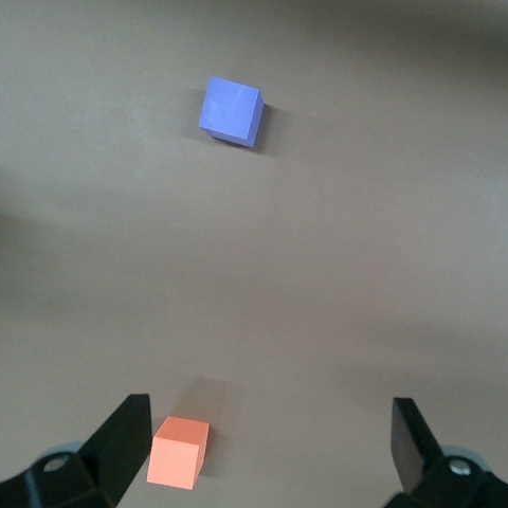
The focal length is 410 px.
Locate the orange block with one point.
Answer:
178,453
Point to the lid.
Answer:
I'd need a view that shows the lid, and this one doesn't.
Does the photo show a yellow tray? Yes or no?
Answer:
no
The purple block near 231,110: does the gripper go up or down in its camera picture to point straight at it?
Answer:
up
